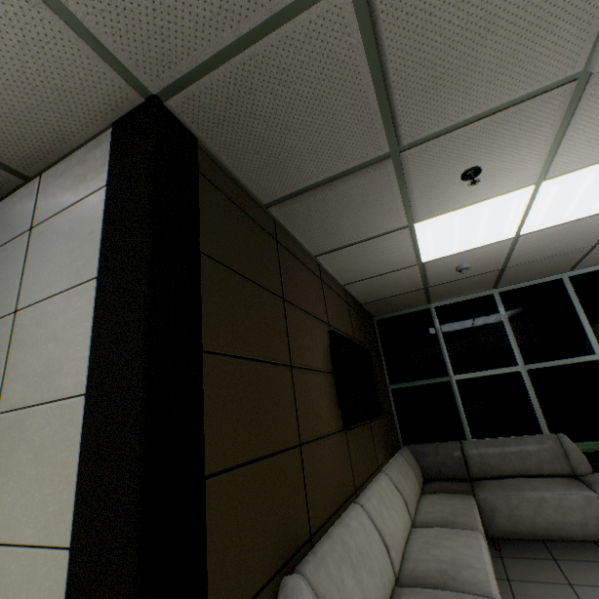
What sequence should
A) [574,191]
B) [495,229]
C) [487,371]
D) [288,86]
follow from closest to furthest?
[288,86] → [574,191] → [495,229] → [487,371]

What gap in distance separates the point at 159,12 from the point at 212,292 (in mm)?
1125

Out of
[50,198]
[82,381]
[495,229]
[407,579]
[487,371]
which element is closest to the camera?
[82,381]

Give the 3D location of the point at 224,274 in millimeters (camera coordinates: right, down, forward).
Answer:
(-407, -135, 1696)

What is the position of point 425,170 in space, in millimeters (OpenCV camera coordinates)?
(893, -914, 2227)

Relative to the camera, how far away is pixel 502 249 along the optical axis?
3679 millimetres

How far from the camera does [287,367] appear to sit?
2100 mm

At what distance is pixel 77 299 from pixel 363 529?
88.1 inches

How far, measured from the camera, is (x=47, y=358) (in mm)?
1334

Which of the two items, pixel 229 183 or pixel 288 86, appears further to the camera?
pixel 229 183

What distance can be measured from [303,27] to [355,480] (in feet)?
10.3

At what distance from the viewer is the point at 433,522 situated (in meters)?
3.09

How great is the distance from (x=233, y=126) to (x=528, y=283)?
5.20m

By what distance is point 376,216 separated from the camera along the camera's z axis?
106 inches

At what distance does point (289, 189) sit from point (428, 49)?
1091 millimetres

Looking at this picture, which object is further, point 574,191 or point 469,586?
point 574,191

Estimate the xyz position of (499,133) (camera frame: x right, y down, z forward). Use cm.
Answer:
(126, -105, 199)

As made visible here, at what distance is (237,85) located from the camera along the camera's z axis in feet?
4.90

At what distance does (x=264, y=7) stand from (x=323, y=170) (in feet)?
3.15

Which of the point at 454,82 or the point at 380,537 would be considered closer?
the point at 454,82

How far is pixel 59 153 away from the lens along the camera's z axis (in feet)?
5.61

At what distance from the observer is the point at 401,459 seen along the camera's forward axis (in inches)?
162

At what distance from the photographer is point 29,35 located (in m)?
1.21
